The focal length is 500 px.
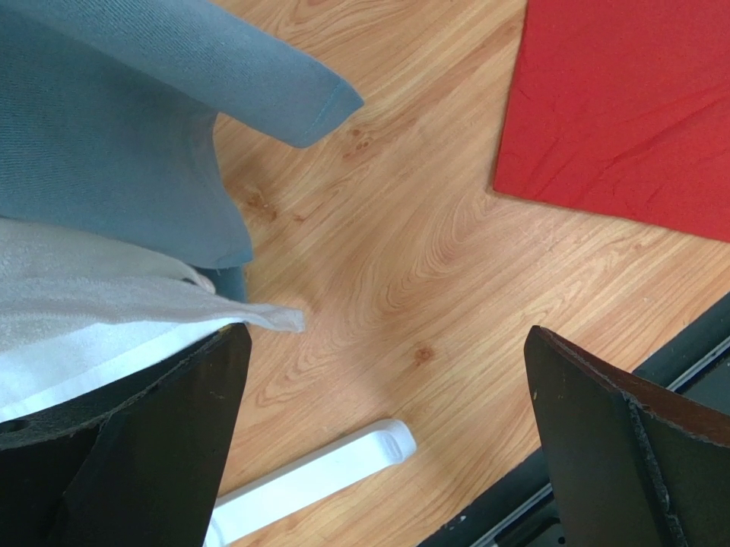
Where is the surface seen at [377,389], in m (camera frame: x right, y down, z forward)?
(0.010, 0.090, 0.383)

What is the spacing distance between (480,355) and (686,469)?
1.042 ft

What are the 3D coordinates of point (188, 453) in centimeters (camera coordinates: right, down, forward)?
(-3.8, 3.8, 10.7)

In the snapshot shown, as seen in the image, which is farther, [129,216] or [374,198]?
[374,198]

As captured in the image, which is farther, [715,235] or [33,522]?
[715,235]

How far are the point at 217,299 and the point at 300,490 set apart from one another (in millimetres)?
194

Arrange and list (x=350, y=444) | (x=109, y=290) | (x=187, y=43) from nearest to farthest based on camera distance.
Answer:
(x=187, y=43)
(x=109, y=290)
(x=350, y=444)

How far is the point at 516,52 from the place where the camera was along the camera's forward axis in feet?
1.21

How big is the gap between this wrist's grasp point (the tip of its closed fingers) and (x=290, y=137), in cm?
11.9

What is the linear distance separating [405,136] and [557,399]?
0.29 meters

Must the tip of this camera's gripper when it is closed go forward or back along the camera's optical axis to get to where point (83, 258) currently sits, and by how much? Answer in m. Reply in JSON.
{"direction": "forward", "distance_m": 0.034}

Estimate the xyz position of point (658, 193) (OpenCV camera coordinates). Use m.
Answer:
(0.226, -0.062, 0.368)

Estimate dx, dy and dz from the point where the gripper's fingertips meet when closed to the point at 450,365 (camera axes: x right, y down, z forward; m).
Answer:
(0.060, 0.051, 0.232)

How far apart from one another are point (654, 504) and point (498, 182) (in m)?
0.32

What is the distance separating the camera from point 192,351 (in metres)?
0.12

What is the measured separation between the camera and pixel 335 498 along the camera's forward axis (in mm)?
387

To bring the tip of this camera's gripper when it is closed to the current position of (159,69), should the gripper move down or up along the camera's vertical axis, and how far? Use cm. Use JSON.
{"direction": "up", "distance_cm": 7.5}

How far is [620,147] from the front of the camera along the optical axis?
0.37m

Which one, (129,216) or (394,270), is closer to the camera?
(129,216)

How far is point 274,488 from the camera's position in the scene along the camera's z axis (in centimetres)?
36.8

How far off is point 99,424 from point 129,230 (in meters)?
0.13

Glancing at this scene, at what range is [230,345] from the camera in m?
0.13

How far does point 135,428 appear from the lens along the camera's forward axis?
8.5 cm

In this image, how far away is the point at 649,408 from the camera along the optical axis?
84 millimetres

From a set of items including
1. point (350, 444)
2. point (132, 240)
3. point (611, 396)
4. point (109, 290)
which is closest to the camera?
point (611, 396)

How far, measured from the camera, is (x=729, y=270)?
370 mm

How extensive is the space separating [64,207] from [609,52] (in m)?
0.38
